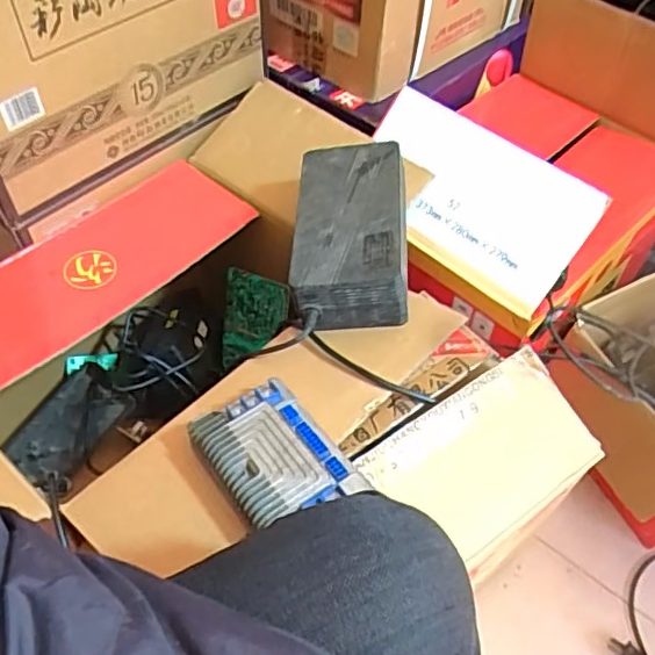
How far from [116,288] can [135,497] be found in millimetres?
239

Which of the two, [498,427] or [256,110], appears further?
[256,110]

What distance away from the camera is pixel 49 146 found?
2.227ft

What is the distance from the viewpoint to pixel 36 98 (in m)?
0.635

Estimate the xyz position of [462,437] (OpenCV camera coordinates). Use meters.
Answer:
(0.112, 0.091, 0.553)

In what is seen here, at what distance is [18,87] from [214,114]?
0.259m

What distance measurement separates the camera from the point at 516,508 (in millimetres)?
540

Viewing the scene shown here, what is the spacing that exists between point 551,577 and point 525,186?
0.458 meters

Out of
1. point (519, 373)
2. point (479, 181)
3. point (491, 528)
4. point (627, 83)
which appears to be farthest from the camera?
point (627, 83)

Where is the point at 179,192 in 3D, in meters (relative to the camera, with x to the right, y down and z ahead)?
(-0.178, -0.162, 0.801)

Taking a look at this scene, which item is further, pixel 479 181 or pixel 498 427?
pixel 479 181

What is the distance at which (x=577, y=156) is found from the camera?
2.819 feet

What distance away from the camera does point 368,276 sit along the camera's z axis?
0.583 m

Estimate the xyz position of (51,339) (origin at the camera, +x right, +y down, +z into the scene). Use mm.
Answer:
(-274, 12, 663)

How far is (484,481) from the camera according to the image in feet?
1.772

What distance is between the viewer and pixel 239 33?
2.582 ft

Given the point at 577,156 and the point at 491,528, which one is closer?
the point at 491,528

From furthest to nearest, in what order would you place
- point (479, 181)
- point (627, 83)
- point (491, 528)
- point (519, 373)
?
point (627, 83) > point (479, 181) > point (519, 373) > point (491, 528)

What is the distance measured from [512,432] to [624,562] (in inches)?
14.53

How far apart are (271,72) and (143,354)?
400 millimetres

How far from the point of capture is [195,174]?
31.77 inches

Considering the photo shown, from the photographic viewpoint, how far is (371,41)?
0.780 metres

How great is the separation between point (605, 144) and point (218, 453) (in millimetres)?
661
